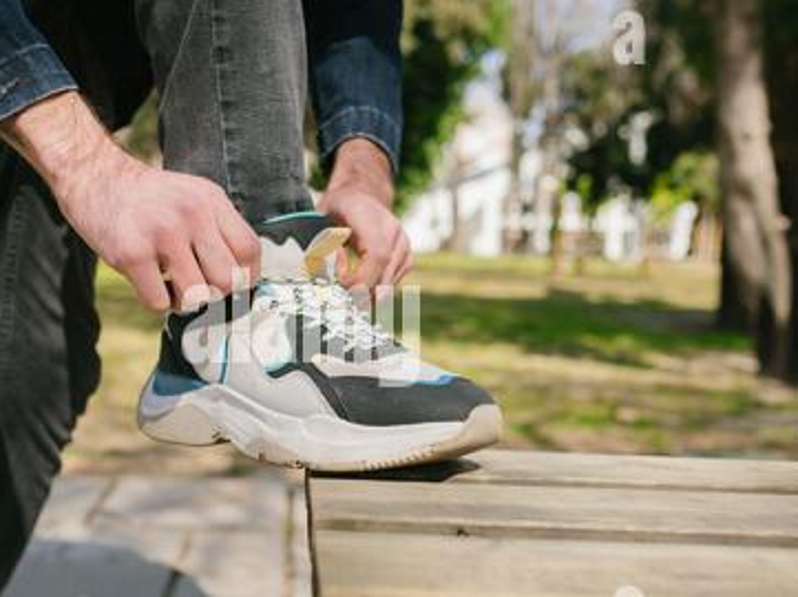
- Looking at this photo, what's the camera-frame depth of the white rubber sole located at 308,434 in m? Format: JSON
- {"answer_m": 1.27}
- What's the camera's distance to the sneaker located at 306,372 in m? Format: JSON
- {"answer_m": 1.29}
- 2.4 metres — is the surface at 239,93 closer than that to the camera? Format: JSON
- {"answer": true}
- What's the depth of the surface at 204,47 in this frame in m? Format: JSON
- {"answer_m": 1.31}
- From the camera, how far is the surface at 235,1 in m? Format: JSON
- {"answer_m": 1.30}
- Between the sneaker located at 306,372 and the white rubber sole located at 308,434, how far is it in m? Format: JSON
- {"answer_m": 0.05}
